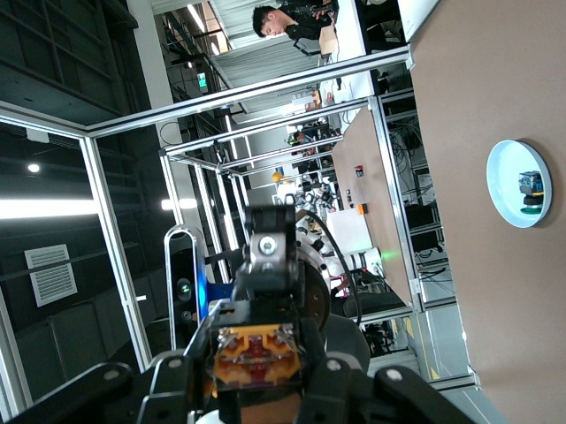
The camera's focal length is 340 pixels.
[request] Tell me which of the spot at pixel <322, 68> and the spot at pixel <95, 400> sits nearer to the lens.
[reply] spot at pixel <95, 400>
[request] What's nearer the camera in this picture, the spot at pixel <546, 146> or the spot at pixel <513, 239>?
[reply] spot at pixel <546, 146>
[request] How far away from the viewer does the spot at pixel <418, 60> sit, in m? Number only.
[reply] 1.078
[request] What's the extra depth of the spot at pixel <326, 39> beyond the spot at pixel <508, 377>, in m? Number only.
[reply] 1.577
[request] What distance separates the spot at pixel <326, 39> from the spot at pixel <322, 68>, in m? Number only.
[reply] 1.597
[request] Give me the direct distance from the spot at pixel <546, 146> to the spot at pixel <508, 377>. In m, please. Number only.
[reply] 0.685
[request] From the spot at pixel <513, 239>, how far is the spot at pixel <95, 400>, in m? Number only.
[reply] 0.890
